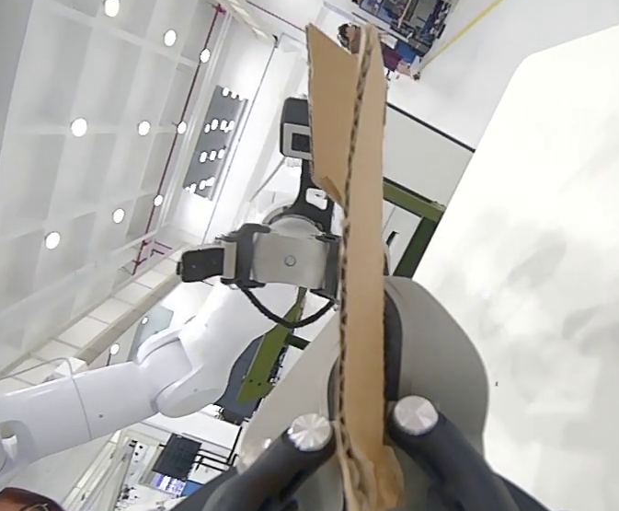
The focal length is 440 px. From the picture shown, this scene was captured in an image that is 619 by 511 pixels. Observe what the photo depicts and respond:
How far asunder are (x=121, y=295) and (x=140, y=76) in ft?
9.049

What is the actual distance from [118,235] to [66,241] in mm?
876

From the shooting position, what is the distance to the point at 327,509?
79 mm

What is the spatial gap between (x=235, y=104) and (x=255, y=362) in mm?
5674

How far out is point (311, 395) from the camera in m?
0.095

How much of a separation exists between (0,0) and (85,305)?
3.406 m

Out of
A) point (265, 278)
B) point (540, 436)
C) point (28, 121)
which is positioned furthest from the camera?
point (28, 121)

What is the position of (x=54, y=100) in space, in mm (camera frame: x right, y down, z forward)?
(-2542, -1557, 4923)

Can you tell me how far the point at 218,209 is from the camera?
262.43 inches

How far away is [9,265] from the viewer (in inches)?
197.75

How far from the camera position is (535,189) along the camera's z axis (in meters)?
0.402

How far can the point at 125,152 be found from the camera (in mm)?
6063

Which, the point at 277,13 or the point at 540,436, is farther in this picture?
the point at 277,13

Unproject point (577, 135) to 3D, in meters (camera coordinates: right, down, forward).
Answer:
(0.236, -0.111, 0.364)

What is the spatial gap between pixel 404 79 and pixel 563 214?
15.945 feet

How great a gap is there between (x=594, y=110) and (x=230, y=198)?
641.3 centimetres

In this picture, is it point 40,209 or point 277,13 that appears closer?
point 40,209

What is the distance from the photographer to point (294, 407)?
0.306 feet

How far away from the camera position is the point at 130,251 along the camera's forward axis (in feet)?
21.531

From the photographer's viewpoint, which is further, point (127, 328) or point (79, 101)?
point (127, 328)

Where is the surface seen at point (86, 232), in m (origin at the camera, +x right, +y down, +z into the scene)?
(-2.730, -0.297, 5.931)

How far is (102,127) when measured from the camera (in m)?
5.589

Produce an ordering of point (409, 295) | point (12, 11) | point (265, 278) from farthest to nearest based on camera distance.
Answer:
point (12, 11)
point (265, 278)
point (409, 295)
